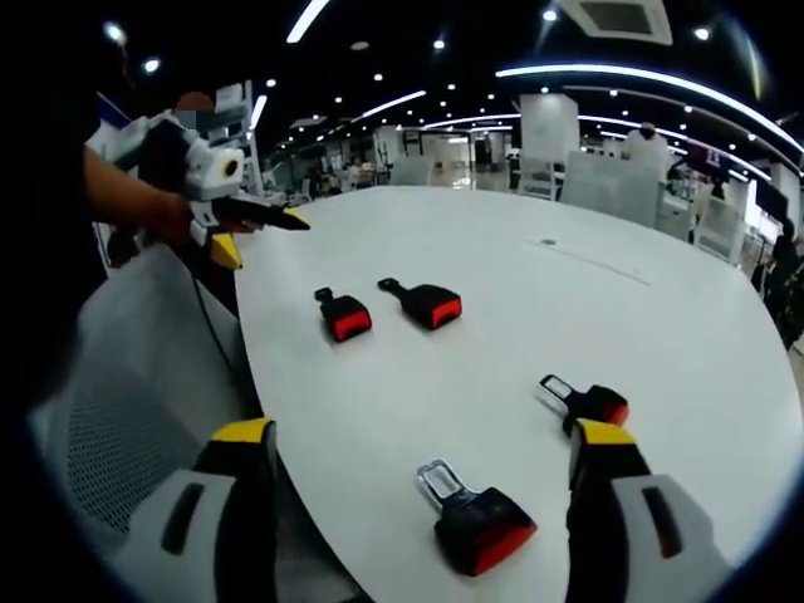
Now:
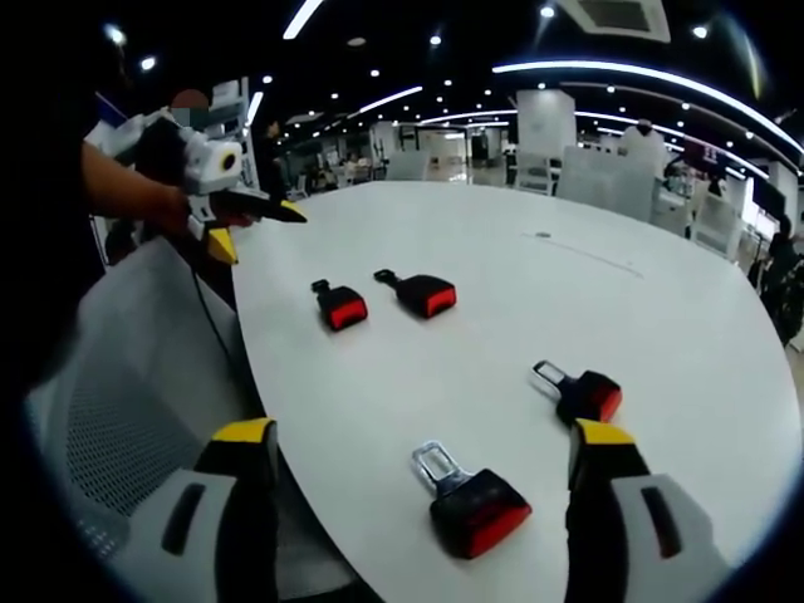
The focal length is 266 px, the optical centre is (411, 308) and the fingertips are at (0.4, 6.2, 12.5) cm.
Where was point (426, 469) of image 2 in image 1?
[431, 486]
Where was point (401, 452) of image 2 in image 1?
[406, 469]
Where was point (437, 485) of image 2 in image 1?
[443, 503]
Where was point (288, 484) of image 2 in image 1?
[288, 494]
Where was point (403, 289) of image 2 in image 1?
[408, 299]
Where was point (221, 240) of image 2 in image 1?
[225, 245]
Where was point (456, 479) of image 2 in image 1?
[462, 497]
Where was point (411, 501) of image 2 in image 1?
[416, 518]
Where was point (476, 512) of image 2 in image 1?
[481, 530]
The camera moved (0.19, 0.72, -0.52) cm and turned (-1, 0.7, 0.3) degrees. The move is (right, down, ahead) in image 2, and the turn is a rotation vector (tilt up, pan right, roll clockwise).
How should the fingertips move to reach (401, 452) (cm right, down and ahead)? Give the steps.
Match in image 1: (406, 469)
Lens distortion: too large to triangulate
Estimated depth ~ 17.5 cm
Right of the camera ~ -0.8 cm
Down from the camera ~ 10.6 cm
Offset = (right, down, depth) - fingertips = (-0.8, 10.6, 17.5) - (0.4, 6.2, 12.5) = (-1.2, 4.4, 5.0) cm
Between the fingers? no
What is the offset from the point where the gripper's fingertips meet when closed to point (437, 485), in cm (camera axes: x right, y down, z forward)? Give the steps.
Match in image 1: (443, 503)
Lens distortion: too large to triangulate
Estimated depth ~ 14.2 cm
Right of the camera ~ 1.7 cm
Down from the camera ~ 11.3 cm
Offset = (right, down, depth) - fingertips = (1.7, 11.3, 14.2) - (0.4, 6.2, 12.5) = (1.3, 5.1, 1.7) cm
Between the fingers? no
